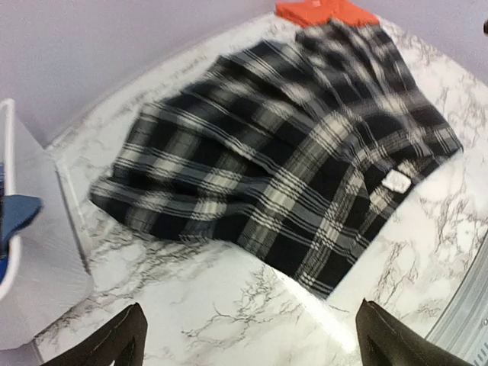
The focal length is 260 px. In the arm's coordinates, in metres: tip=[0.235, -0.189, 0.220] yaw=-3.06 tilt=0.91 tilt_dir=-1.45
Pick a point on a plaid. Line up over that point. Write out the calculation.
Plaid: pixel (268, 158)
Where the gripper would land: (262, 314)
Offset right in the picture ~ 0.016 m
Offset up in the picture ~ 0.199 m
Picture right, in the arm's axes = (cos(yaw), sin(yaw)) = (cos(-3.06), sin(-3.06)) = (-0.997, -0.082)
Picture up, in the arm's axes = (-sin(yaw), cos(yaw)) = (0.082, -0.997)
Move = offset right * picture right + offset up * picture up = 0.016 * (-0.997, -0.082) + 0.199 * (0.082, -0.997) = (0.000, -0.200) m
Target = tip + move = (0.235, -0.189) + (0.000, -0.200) = (0.235, -0.389) m
Distance to move = sqrt(0.000**2 + (-0.200)**2) = 0.200 m
Already lined up (within 0.02 m)? 0.200 >= 0.02, so no
